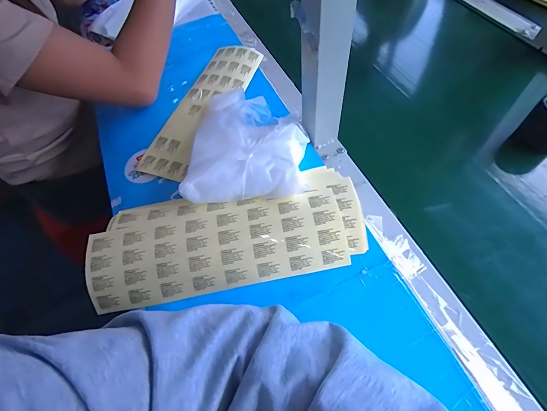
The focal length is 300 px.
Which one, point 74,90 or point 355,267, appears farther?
point 74,90

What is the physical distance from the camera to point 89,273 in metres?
0.34

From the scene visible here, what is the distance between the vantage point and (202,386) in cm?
20.9

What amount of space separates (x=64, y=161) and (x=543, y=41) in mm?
898

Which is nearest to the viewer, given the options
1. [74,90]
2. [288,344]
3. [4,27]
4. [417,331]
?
[288,344]

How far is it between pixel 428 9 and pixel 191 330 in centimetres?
164.2

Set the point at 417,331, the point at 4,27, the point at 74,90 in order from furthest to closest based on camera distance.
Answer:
the point at 74,90 > the point at 4,27 > the point at 417,331

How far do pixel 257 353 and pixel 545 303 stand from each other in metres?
0.32

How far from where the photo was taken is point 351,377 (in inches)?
8.28

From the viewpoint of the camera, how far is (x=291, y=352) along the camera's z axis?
9.03 inches

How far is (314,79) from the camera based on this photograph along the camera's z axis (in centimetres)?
34.5

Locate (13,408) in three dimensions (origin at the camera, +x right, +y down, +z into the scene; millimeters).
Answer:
(-137, 107, 155)

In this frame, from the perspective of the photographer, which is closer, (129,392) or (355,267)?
(129,392)

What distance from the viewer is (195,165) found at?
36.5cm

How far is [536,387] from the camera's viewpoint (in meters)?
0.28

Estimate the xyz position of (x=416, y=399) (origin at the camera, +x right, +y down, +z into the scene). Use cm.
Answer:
(10.8, 14.6, 22.3)

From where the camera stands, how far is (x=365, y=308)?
0.32 meters

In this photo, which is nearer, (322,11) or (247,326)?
(247,326)

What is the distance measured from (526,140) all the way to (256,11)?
72.7 centimetres

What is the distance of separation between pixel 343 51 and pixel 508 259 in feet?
0.98

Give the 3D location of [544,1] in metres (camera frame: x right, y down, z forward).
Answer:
(0.550, -0.415, 0.599)

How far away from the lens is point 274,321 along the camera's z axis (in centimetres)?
24.6

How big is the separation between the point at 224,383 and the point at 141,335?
0.231 ft
